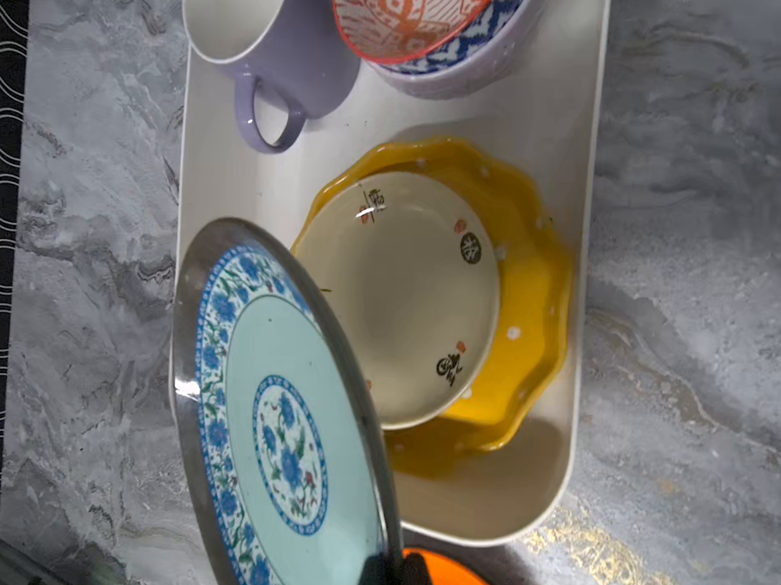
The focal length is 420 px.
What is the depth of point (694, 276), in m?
0.222
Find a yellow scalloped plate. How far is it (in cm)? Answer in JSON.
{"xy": [478, 424], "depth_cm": 25.7}
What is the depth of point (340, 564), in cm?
12.2
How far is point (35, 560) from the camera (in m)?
0.503
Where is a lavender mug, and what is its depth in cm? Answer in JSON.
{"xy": [246, 10], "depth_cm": 28.4}
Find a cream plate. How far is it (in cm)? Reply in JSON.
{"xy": [396, 251], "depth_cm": 27.7}
